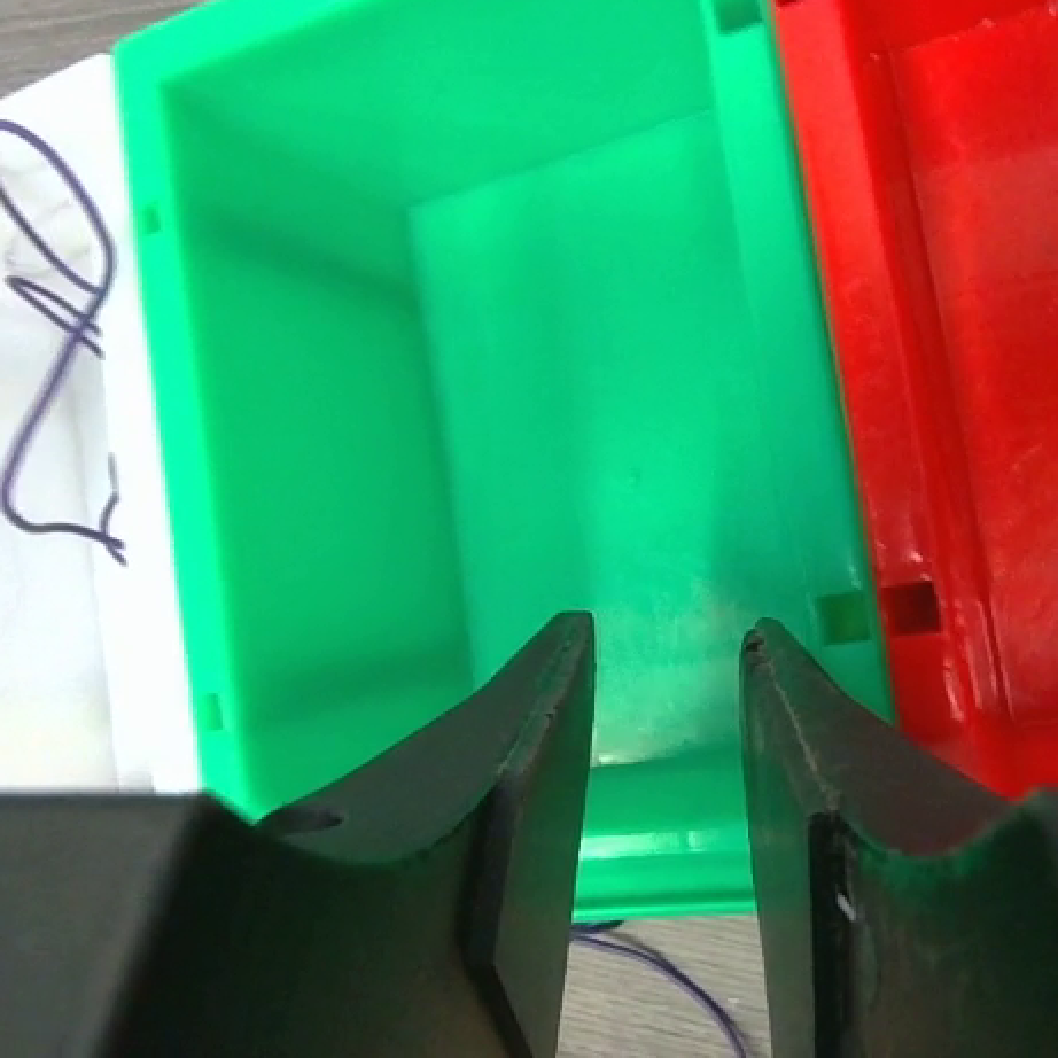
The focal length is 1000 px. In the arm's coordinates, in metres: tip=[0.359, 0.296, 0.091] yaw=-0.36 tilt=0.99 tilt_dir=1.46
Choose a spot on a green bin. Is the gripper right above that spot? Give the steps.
Green bin: at (503, 278)
Going straight down, the gripper lands at: (782, 624)
Error right in the image ≈ -0.067 m
Error up in the image ≈ 0.083 m
Image right, in the arm's axes = (cos(yaw), sin(yaw)) = (cos(-0.36), sin(-0.36)) = (0.936, -0.352)
Image up, in the arm's axes = (-sin(yaw), cos(yaw)) = (0.352, 0.936)
Move = error right * image right + error up * image up = -0.067 * (0.936, -0.352) + 0.083 * (0.352, 0.936) = (-0.033, 0.101) m
Target = tip + move = (0.359, 0.296) + (-0.033, 0.101) = (0.326, 0.397) m
Distance to move = sqrt((-0.033)^2 + 0.101^2) = 0.106 m
Lined up (within 0.02 m)? 0.106 >= 0.02, so no
